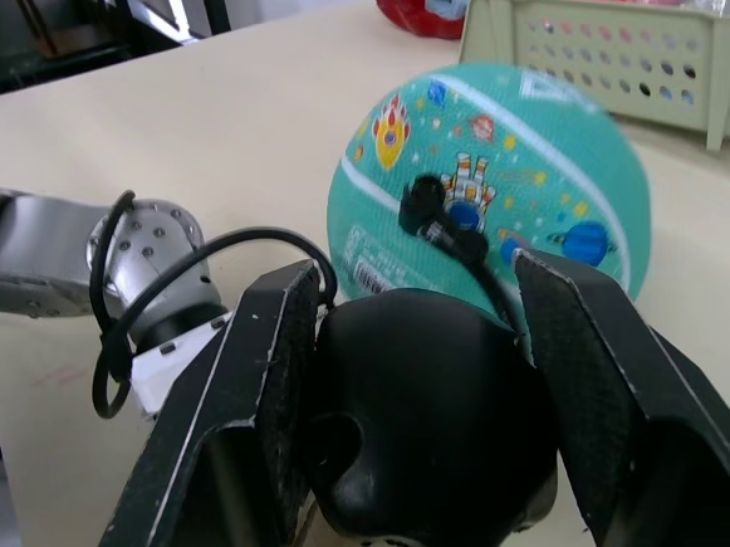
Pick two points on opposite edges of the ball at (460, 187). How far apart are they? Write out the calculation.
Physical size ≈ 16.5 cm
Edge pixels: (331, 187), (647, 187)
Size in pixels = 647 − 331 = 316 px
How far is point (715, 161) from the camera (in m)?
0.440
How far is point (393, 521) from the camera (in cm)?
6.4
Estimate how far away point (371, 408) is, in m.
0.072
